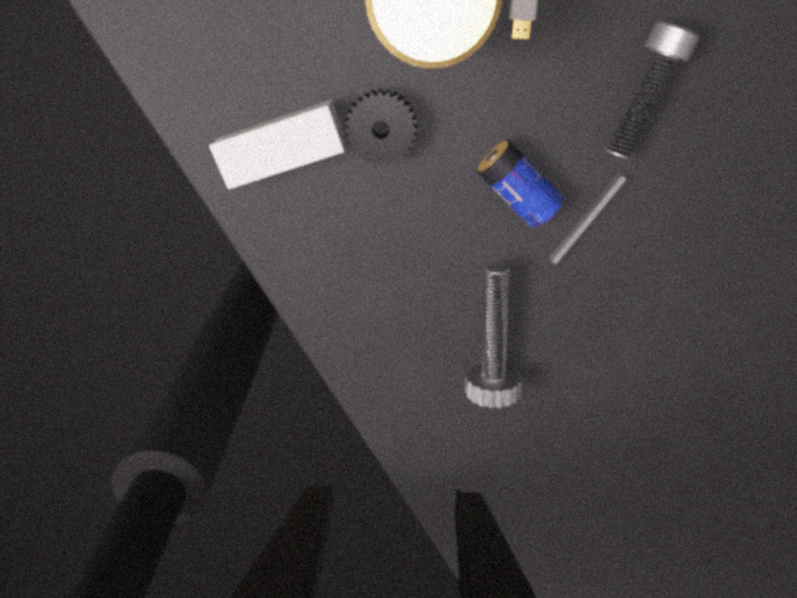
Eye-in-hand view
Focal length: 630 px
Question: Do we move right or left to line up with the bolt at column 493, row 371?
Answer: right

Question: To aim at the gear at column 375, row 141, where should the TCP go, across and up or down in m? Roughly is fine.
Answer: left: 0.03 and up: 0.02

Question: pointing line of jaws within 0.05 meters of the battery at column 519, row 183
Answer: nope

